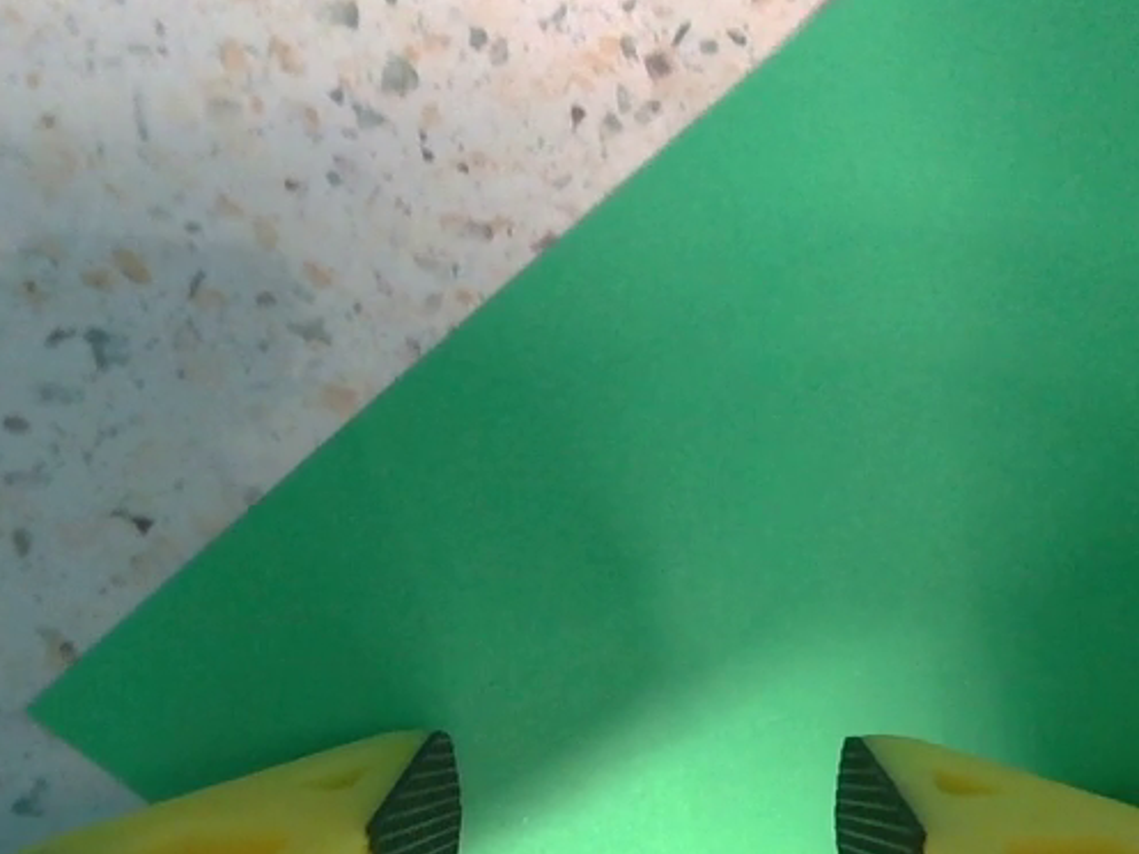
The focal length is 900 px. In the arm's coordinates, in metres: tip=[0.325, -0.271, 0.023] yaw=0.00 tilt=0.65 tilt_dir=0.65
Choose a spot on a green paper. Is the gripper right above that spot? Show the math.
Green paper: at (862, 405)
Going straight down, the gripper lands at: (599, 741)
Error right in the image: about 0.037 m
Error up in the image: about 0.038 m
Image right, in the arm's axes = (cos(yaw), sin(yaw)) = (cos(0.00), sin(0.00)) = (1.000, 0.000)
Image up, in the arm's axes = (-sin(yaw), cos(yaw)) = (0.000, 1.000)
Move = error right * image right + error up * image up = 0.037 * (1.000, 0.000) + 0.038 * (0.000, 1.000) = (0.037, 0.038) m
Goal = tip + move = (0.325, -0.271) + (0.037, 0.038) = (0.362, -0.233) m
Length of the move = sqrt(0.037^2 + 0.038^2) = 0.053 m
Lined up (within 0.02 m)? 0.053 >= 0.02, so no
